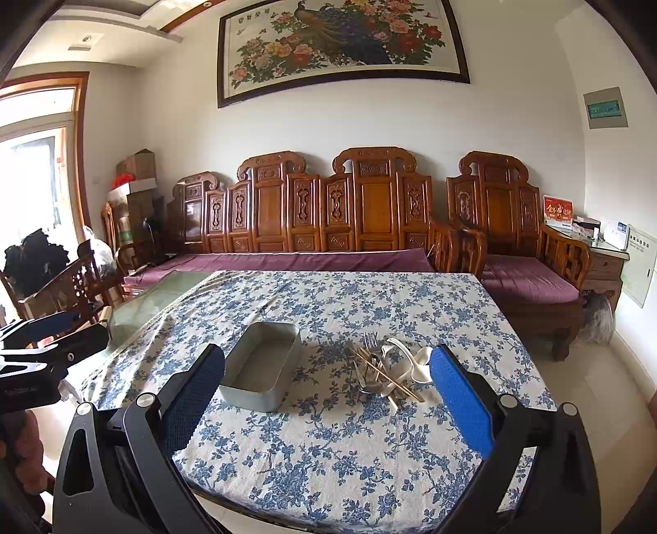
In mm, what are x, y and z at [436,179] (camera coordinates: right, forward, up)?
(691, 1413, 617)

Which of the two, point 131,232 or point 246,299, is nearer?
point 246,299

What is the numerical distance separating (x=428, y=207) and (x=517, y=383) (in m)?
1.248

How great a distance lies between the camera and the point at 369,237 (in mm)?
1527

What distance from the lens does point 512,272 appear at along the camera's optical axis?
1.013 metres

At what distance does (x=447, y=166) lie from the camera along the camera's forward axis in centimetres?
136.4

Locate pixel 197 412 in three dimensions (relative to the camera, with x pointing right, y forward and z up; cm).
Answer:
(-5.2, 8.1, -5.4)

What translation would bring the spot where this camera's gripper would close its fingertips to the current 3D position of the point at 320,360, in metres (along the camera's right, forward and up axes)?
(-0.015, 0.383, -0.139)

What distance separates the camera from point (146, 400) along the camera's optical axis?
6.3 centimetres

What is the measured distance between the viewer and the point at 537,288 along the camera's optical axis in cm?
84.4

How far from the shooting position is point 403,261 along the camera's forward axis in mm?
1312

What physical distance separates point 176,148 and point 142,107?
853 mm

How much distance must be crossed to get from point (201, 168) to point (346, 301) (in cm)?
175.6

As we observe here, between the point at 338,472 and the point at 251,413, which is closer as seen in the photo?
the point at 338,472

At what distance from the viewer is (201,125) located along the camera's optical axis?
1.604 m

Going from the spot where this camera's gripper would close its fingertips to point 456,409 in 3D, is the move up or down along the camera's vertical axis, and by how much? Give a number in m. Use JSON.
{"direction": "down", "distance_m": 0.018}

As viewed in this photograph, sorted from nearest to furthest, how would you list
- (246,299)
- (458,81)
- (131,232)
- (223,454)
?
(223,454), (246,299), (458,81), (131,232)

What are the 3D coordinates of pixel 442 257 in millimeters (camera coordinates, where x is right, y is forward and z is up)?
(535, 1092, 93)

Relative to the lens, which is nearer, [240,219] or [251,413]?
[251,413]

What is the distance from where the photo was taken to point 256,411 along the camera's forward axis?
0.389m

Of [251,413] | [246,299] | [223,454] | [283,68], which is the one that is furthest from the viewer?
[283,68]

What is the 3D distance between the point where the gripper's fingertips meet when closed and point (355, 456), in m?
0.285

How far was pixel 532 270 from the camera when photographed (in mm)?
1025

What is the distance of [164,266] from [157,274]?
19.6 centimetres

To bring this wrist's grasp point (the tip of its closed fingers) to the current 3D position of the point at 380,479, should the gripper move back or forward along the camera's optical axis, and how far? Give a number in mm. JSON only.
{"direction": "forward", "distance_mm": 129}

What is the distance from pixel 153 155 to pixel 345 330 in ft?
7.931

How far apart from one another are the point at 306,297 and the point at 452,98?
1551mm
